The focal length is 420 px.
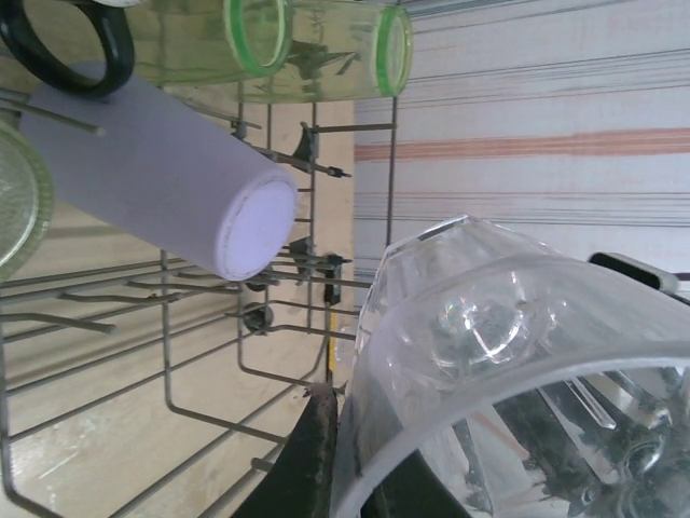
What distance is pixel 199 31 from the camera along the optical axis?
0.721 feet

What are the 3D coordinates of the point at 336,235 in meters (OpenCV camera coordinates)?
(-0.006, -0.032, 0.663)

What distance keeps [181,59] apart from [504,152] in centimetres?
56.2

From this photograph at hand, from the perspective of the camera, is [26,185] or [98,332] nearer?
[26,185]

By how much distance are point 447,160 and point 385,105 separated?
148mm

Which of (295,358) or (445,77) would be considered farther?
(445,77)

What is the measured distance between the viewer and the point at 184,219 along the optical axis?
18.6 centimetres

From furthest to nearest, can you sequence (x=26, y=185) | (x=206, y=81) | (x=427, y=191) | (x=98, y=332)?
(x=427, y=191) → (x=98, y=332) → (x=206, y=81) → (x=26, y=185)

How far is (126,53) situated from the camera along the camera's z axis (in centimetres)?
18.2

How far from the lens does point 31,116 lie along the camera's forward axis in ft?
0.680

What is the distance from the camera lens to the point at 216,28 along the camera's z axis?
0.712 feet

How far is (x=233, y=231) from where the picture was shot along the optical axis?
0.186 metres

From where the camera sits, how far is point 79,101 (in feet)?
0.662

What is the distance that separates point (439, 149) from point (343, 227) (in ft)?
0.693

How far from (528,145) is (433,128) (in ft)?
0.501

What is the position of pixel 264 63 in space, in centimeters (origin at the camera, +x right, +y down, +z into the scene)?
(-4.5, -11.3, 24.5)

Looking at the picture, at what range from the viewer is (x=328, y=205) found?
62.8 centimetres

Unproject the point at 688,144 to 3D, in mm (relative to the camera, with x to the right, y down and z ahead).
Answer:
(482, -155, 576)

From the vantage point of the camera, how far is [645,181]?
0.601 metres

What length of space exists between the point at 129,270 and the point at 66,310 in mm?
54

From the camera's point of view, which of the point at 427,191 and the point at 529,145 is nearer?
the point at 529,145

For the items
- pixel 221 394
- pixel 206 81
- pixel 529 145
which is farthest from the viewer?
pixel 529 145

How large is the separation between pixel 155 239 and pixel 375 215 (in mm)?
592
